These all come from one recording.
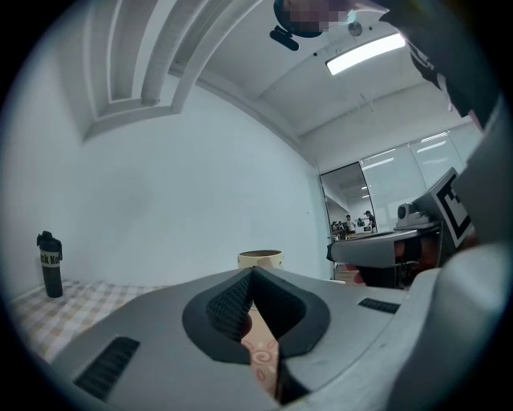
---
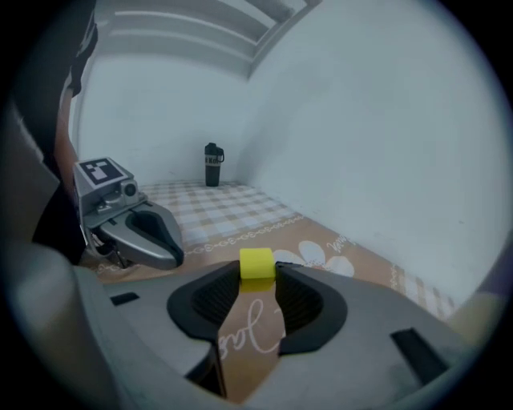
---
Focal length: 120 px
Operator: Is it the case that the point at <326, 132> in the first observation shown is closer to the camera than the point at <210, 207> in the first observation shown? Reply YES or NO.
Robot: NO.
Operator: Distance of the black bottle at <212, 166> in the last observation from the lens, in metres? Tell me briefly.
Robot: 0.56 m.
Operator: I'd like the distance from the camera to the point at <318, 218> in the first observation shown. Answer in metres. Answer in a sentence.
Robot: It's roughly 2.02 m from the lens.
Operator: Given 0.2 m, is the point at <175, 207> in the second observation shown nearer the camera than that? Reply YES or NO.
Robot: NO.
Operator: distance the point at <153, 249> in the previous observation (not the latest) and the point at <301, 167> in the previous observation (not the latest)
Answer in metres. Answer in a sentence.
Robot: It's about 2.24 m.
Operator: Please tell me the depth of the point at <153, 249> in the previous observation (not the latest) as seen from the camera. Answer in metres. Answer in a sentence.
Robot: The point at <153, 249> in the previous observation (not the latest) sits about 0.47 m away.
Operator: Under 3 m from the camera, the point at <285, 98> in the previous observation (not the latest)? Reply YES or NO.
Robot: YES.
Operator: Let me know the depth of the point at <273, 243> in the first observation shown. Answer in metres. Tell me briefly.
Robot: Somewhere near 1.06 m.
